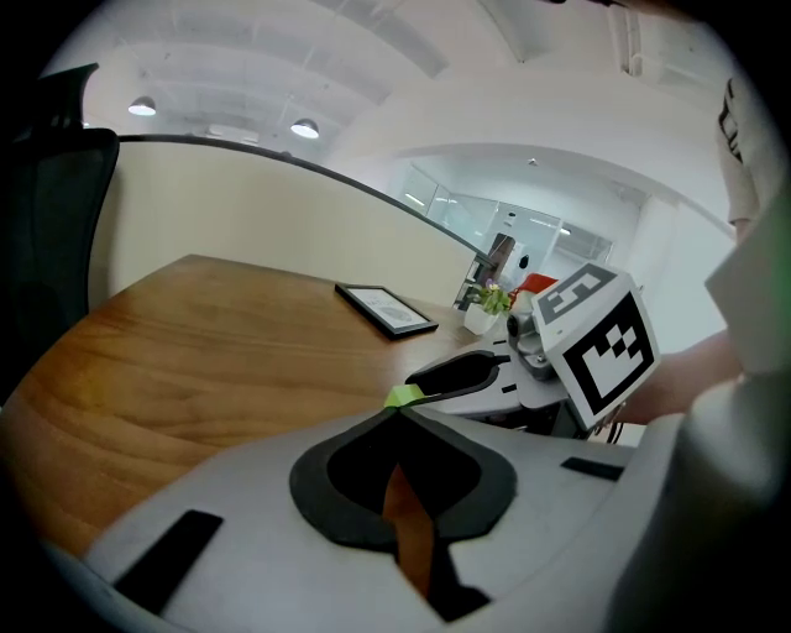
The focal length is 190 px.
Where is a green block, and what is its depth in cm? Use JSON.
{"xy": [402, 397], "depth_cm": 16.3}
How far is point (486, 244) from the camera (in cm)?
328.6
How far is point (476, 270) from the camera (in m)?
1.411
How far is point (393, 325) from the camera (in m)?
0.332
